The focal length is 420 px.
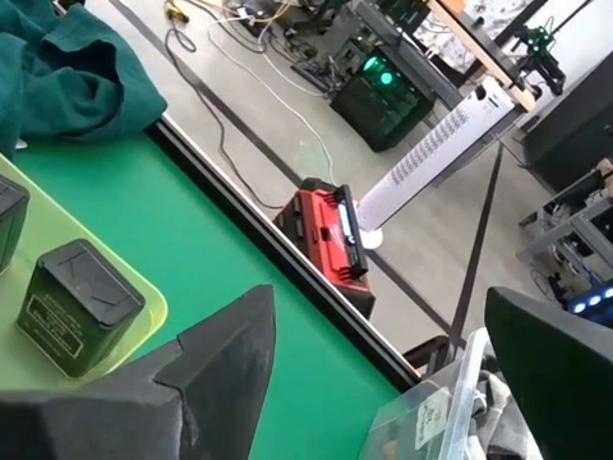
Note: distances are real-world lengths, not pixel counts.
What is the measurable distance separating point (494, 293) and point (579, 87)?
571.4 cm

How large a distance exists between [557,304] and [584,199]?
990 mm

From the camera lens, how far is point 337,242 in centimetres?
133.9

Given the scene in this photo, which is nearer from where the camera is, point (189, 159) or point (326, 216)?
point (189, 159)

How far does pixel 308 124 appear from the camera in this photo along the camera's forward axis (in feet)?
8.527

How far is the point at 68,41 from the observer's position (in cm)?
41.1

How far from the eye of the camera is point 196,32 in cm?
244.0

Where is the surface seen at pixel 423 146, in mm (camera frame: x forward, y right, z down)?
(1872, 541, -386)

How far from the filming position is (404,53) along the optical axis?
2785 millimetres

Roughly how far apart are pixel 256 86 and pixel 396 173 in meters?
1.049

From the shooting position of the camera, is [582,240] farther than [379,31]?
Yes

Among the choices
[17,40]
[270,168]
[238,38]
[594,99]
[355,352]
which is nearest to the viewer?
[17,40]

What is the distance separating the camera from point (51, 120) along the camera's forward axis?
0.366m

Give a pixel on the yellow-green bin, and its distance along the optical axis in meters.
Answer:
[128,274], 0.286 meters

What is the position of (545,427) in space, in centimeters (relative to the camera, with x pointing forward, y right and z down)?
(7.6, 4.7, 3.9)

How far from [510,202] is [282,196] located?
2948 millimetres

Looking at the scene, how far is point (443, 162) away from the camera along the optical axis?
183.7 centimetres

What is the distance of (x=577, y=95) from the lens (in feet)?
14.918
